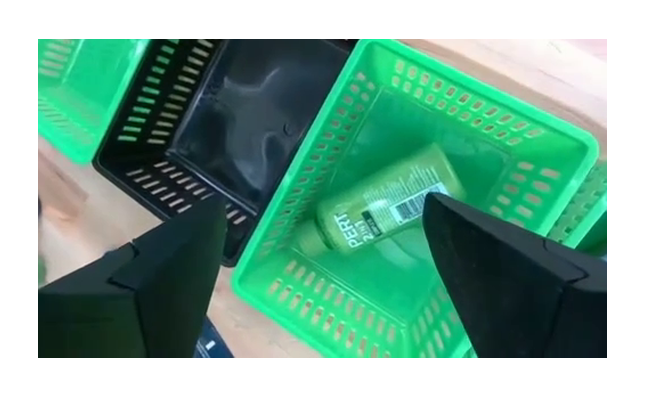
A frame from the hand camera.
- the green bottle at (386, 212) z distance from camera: 20.3 cm
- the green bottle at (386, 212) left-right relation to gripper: right
